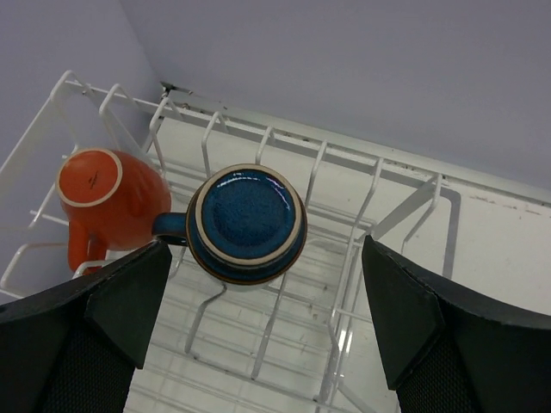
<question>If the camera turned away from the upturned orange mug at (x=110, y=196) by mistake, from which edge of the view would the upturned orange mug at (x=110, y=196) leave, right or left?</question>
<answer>left</answer>
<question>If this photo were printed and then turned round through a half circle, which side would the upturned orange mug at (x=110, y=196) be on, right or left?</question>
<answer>right</answer>
